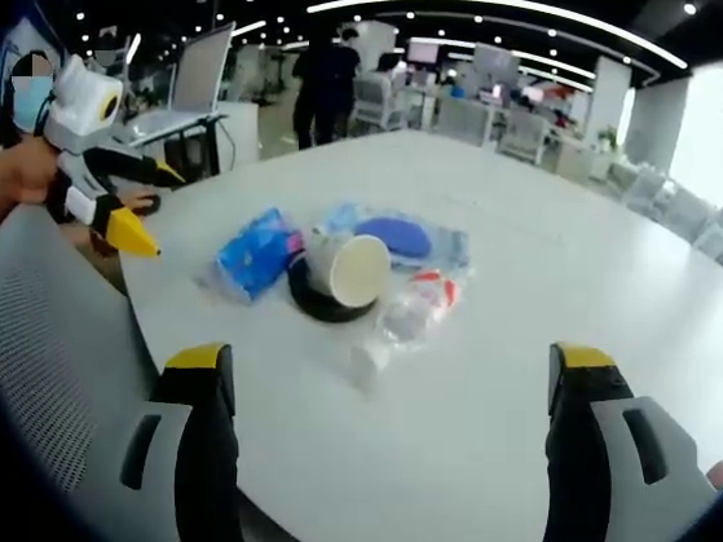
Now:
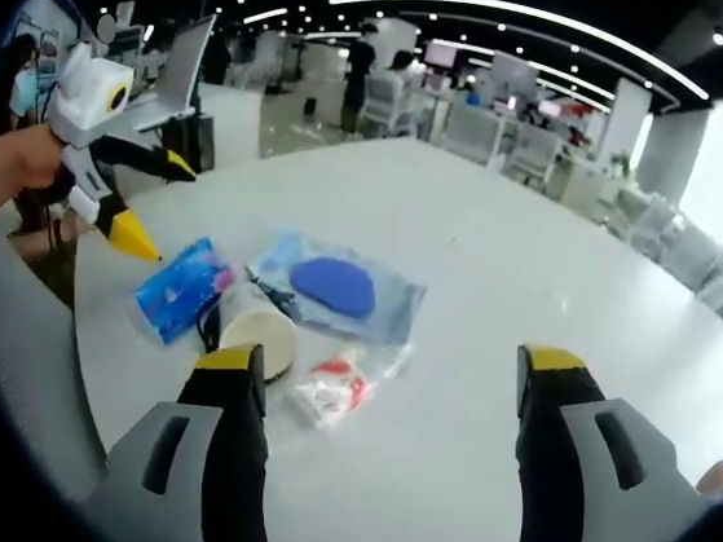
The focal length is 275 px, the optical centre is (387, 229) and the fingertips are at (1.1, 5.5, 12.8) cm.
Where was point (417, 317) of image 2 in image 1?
[466, 255]
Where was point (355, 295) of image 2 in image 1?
[413, 241]
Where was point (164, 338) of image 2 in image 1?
[250, 294]
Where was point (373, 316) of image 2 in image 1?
[433, 255]
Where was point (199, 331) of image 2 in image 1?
[287, 281]
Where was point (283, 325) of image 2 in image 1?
[381, 251]
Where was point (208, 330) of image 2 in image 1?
[294, 279]
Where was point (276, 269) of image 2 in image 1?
[341, 229]
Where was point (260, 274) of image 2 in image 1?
[329, 234]
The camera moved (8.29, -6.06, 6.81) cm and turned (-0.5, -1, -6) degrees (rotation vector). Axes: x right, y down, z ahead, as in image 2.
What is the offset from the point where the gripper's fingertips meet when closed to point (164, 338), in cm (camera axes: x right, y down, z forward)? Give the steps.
In image 1: (250, 294)
Lens distortion: too large to triangulate
Estimated depth ≈ 19.8 cm
Right of the camera ≈ -23.1 cm
Down from the camera ≈ 11.3 cm
Offset = (right, down, depth) - fingertips = (-23.1, 11.3, 19.8) - (1.1, 5.5, 12.8) = (-24.2, 5.8, 7.0) cm
Between the fingers? no
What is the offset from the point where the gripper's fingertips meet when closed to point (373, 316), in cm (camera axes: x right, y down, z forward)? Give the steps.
In image 1: (433, 255)
Lens distortion: small
Corrected for the turn = (433, 255) rotated by (0.5, 1, 6) degrees = (435, 258)
Disparity in x = 435 - 373 = 62 px
Pixels from centre = 435 - 387 = 48 px
Depth = (focal length * move right - pixels from centre * move ahead) / disparity = (275 * 8.29 - 48 * 6.81) / 62 = (2279.75 - 326.88) / 62 = 1952.87 / 62 = 31.5 cm
Right of the camera ≈ -1.7 cm
Down from the camera ≈ 10.3 cm
Offset = (right, down, depth) - fingertips = (-1.7, 10.3, 31.5) - (1.1, 5.5, 12.8) = (-2.8, 4.8, 18.7) cm
Between the fingers? no
